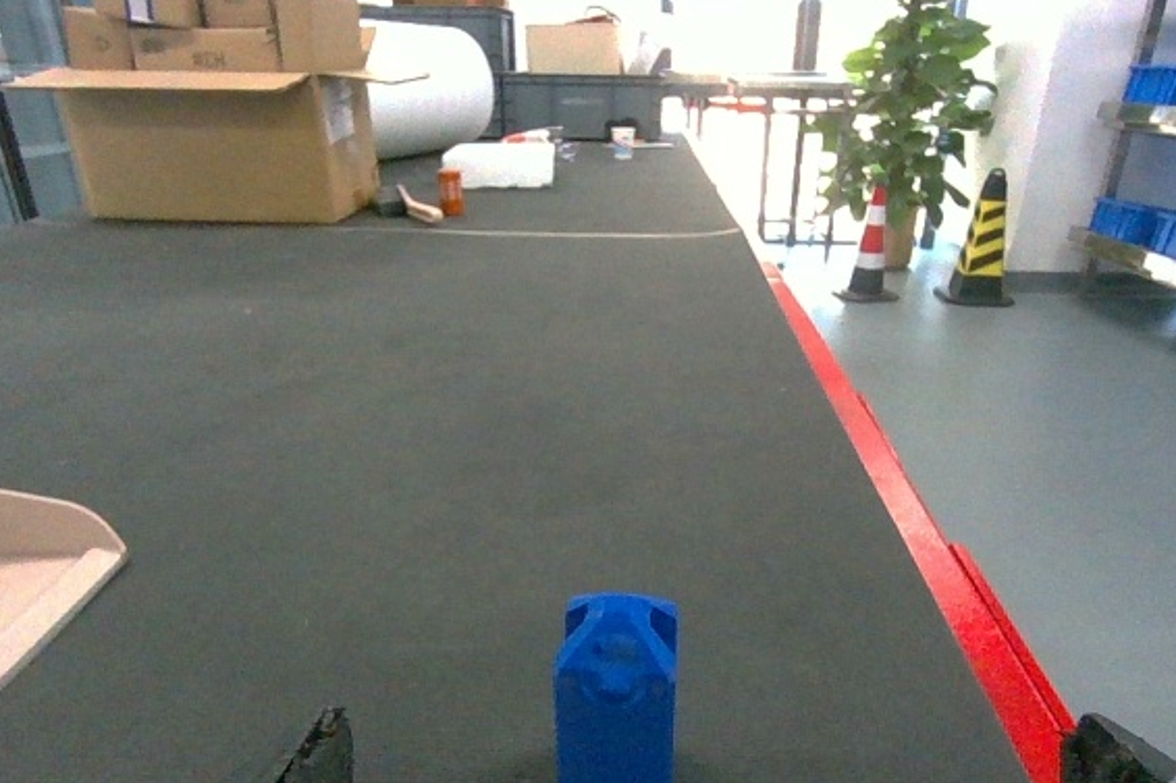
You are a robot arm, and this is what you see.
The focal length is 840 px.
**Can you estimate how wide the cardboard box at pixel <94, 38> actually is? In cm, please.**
9.7 cm

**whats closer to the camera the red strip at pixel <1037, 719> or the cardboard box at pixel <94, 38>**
the red strip

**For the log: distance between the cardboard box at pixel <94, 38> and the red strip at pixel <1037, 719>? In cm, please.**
152.3 cm

